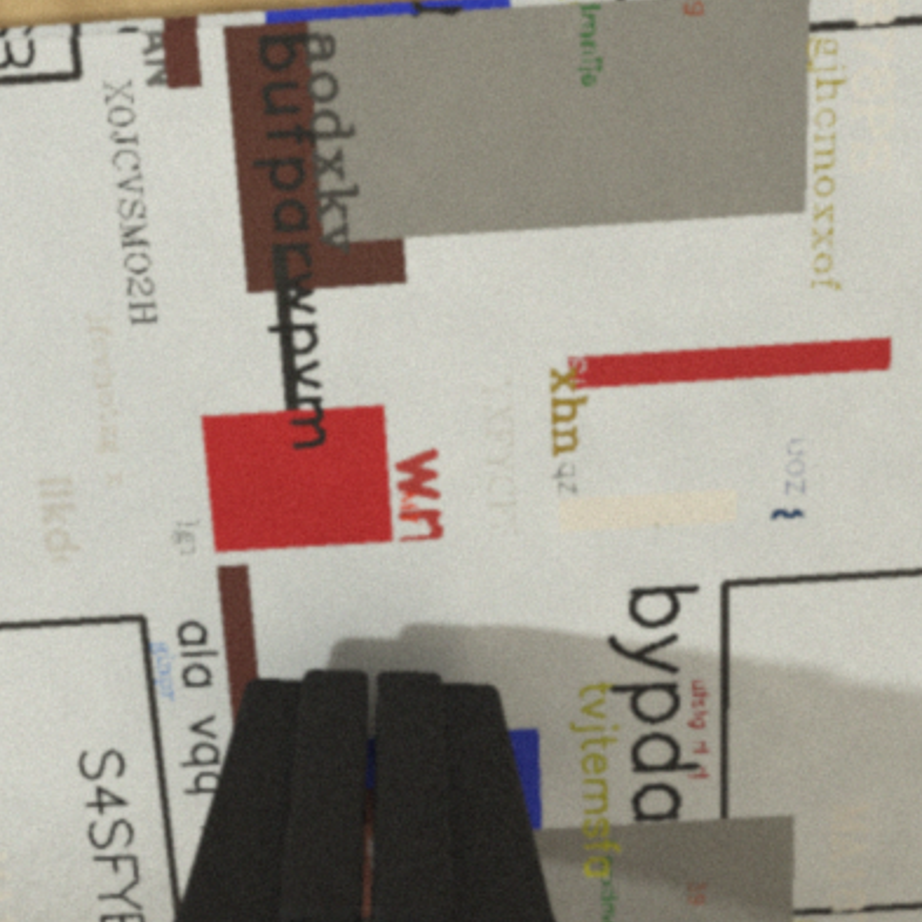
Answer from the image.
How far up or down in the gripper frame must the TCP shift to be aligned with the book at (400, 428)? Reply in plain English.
The book at (400, 428) is 26mm up.
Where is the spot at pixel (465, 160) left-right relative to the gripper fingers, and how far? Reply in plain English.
Something like 7mm right.
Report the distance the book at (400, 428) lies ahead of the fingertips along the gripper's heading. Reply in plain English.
The book at (400, 428): 11mm.
